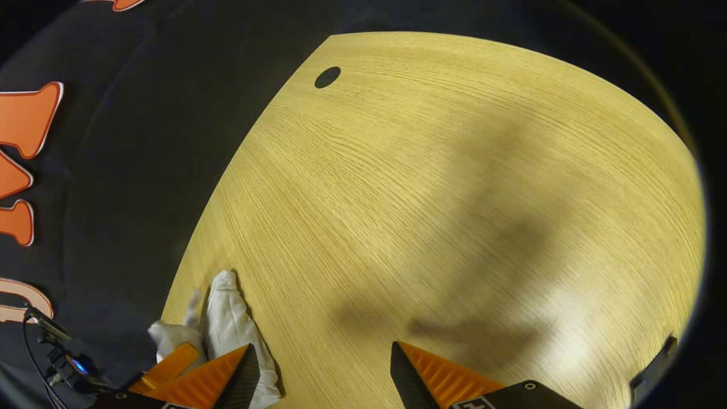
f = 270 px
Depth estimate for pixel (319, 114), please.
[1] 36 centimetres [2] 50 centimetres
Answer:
[1] 36 centimetres
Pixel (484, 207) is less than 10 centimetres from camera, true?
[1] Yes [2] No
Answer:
[2] No
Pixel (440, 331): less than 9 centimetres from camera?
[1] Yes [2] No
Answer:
[2] No
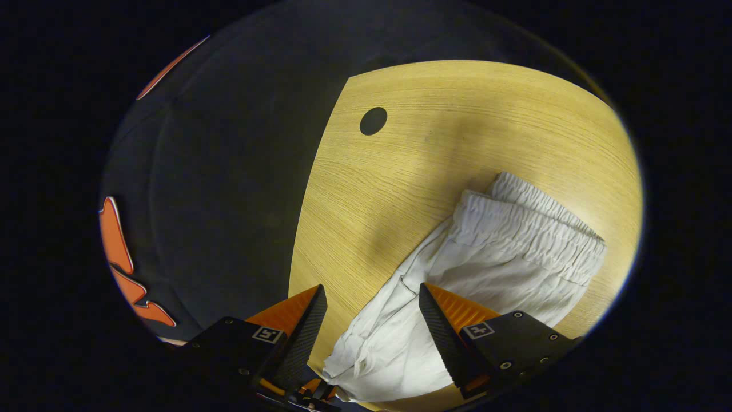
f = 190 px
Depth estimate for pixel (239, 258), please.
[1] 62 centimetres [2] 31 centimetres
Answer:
[2] 31 centimetres
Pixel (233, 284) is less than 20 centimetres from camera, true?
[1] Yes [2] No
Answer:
[2] No
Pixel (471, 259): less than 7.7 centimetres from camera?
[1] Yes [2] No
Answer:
[2] No
